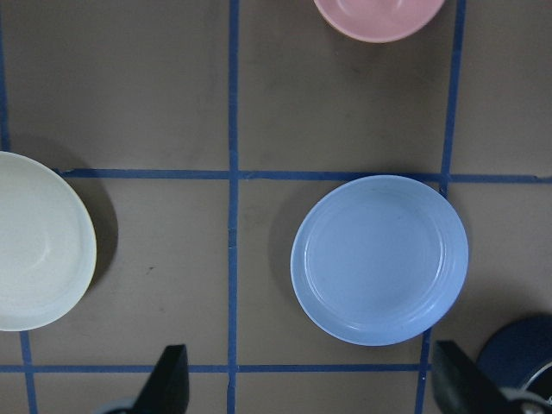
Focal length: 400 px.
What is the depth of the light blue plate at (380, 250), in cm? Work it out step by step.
Physical size: about 20.0 cm
Opposite edges: (291, 260), (467, 260)
Apparent size = 467 - 291 = 176 px
Depth = focal length * physical size / apparent size = 400 * 20.0 / 176 = 45.5 cm
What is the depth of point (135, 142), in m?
0.436
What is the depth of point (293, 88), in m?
0.432
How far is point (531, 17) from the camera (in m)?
0.426
